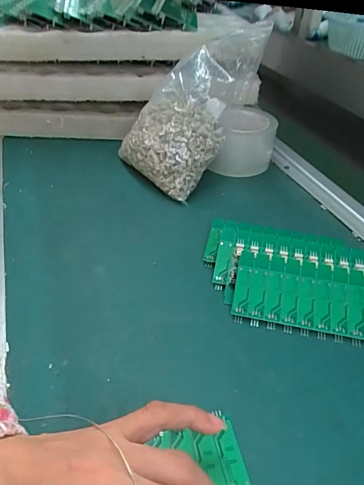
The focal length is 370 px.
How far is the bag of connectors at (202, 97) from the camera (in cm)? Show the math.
Opposite edges: (273, 15), (161, 190)
Real size ≈ 25.6 cm
Size in pixels = √((273 - 161)² + (190 - 15)²) = 208 px
Distance = focal length · real size / size in pixels = 370 · 25.6 / 208 = 45.5 cm
